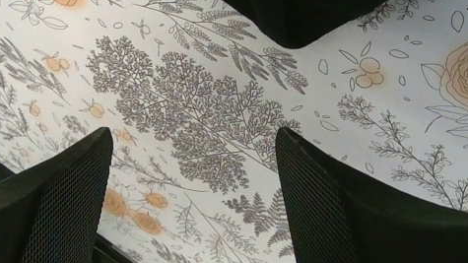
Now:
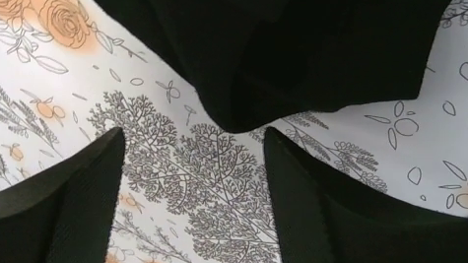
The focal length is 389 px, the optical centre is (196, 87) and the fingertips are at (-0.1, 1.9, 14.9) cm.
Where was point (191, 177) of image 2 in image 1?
[168, 102]
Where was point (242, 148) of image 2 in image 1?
[201, 67]
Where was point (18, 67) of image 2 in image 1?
[30, 30]
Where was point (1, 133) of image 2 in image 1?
[21, 93]
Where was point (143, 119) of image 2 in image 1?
[126, 57]
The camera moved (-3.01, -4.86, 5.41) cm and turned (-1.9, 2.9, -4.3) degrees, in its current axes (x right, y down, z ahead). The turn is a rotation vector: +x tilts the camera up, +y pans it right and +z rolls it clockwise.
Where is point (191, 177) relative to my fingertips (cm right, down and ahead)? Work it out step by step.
Match in image 1: (168, 102)
Lens distortion: small
Without the rotation = (168, 102) rotated by (1.9, -2.9, 4.3) degrees = (148, 86)
Parallax in y = 86 − 177 = -91 px
Pixels from centre = 86 − 87 = -1 px
Depth = (focal length × move down − pixels from centre × move ahead) ÷ parallax = (389 × (-4.86) − (-1) × 5.41) ÷ (-91) = (-1890.54 − (-5.41)) ÷ (-91) = -1885.13 ÷ (-91) = 20.7 cm
Right of the camera = (x − centre x) × depth ÷ focal length = (191 − 196) × 20.7 ÷ 389 = -0.3 cm
Down from the camera = (y − centre y) × depth ÷ focal length = (177 − 87) × 20.7 ÷ 389 = 4.8 cm
Offset = (right, down, depth) − fingertips = (-0.3, 4.8, 20.7) − (-0.1, 1.9, 14.9) = (-0.2, 2.9, 5.8) cm
Between the fingers? no
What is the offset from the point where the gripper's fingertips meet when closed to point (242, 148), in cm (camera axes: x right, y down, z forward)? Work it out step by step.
Match in image 1: (201, 67)
Lens distortion: small
Without the rotation = (201, 67) rotated by (1.9, -2.9, 4.3) degrees = (183, 54)
Parallax in y = 54 − 148 = -94 px
Pixels from centre = 54 − 87 = -33 px
Depth = (focal length × move down − pixels from centre × move ahead) ÷ parallax = (389 × (-4.86) − (-33) × 5.41) ÷ (-94) = (-1890.54 − (-178.53)) ÷ (-94) = -1712.01 ÷ (-94) = 18.2 cm
Right of the camera = (x − centre x) × depth ÷ focal length = (242 − 196) × 18.2 ÷ 389 = 2.2 cm
Down from the camera = (y − centre y) × depth ÷ focal length = (148 − 87) × 18.2 ÷ 389 = 2.9 cm
Offset = (right, down, depth) − fingertips = (2.2, 2.9, 18.2) − (-0.1, 1.9, 14.9) = (2.3, 1.0, 3.3) cm
Between the fingers? no
